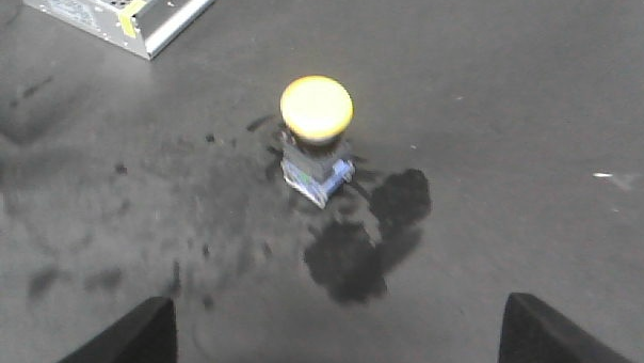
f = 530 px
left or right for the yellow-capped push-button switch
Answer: It's left for the yellow-capped push-button switch.
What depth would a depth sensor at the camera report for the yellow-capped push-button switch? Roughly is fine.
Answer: Looks like 0.29 metres.
